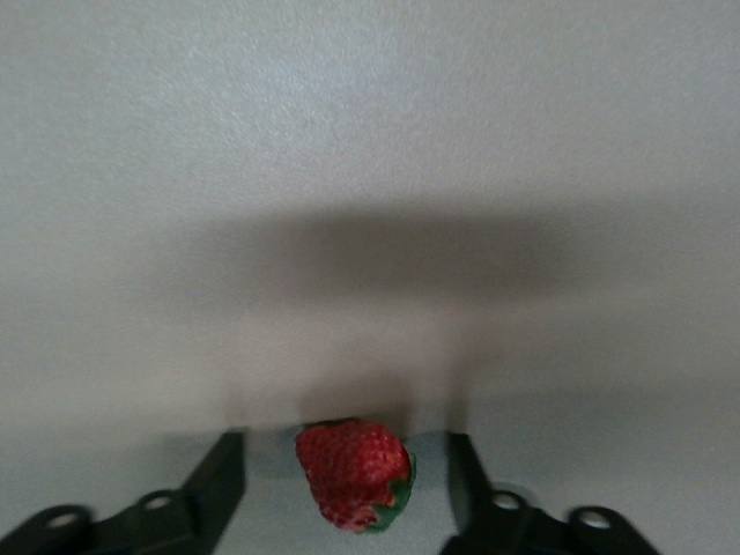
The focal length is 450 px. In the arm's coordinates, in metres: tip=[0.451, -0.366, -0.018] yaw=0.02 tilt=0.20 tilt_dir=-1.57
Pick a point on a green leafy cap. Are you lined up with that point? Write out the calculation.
Green leafy cap: at (391, 512)
Going straight down, the gripper lands at: (345, 451)
Offset right in the picture ≈ 0.015 m
Offset up in the picture ≈ 0.006 m (as if seen from straight overhead; perspective puts the point's pixel below the landing spot)
Picture right, in the arm's axes = (cos(yaw), sin(yaw)) = (cos(0.02), sin(0.02)) = (1.000, 0.020)
Picture up, in the arm's axes = (-sin(yaw), cos(yaw)) = (-0.020, 1.000)
Move = offset right · picture right + offset up · picture up = 0.015 · (1.000, 0.020) + 0.006 · (-0.020, 1.000) = (0.015, 0.006) m
Target = tip + move = (0.451, -0.366) + (0.015, 0.006) = (0.466, -0.360) m
Length of the move = √(0.015² + 0.006²) = 0.016 m
Lined up (within 0.02 m)? 0.016 < 0.02, so yes
